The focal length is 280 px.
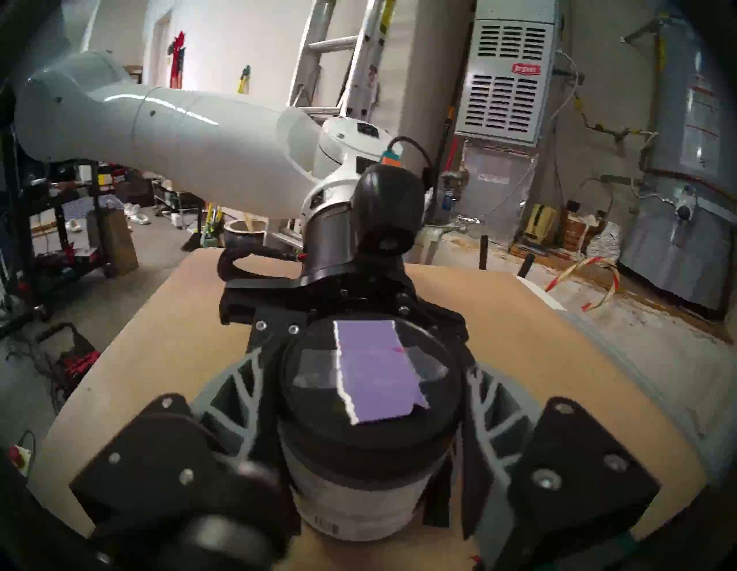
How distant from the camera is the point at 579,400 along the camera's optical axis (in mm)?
202

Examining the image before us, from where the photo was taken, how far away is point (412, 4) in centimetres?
109.3

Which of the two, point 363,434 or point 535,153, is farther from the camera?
point 535,153

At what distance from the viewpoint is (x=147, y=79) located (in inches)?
118.19

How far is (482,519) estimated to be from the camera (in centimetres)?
5.7

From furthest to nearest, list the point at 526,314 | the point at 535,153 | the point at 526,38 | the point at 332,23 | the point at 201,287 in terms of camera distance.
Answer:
the point at 332,23 → the point at 535,153 → the point at 526,38 → the point at 526,314 → the point at 201,287

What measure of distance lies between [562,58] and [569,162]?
710mm

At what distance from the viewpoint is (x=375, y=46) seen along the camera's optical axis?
1.034 m

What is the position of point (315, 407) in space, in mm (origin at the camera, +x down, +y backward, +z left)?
(41, -85, 15)

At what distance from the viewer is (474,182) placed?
1362mm

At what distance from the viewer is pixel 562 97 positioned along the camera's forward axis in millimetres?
1049

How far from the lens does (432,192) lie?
1.445 metres

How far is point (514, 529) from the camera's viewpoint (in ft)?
0.145

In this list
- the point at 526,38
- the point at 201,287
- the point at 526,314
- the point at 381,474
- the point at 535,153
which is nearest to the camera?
the point at 381,474

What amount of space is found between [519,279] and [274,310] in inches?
14.94

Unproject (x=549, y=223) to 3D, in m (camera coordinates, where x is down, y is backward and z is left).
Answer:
(-0.268, -1.257, -0.889)

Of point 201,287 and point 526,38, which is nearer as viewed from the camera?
point 201,287

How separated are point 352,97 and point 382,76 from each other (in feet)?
1.266

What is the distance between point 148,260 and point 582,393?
8.312 feet

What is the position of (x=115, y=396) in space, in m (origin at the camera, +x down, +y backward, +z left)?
(0.076, -0.150, 0.160)

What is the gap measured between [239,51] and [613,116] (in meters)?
2.629

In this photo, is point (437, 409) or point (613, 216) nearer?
point (437, 409)

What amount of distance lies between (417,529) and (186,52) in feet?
12.377
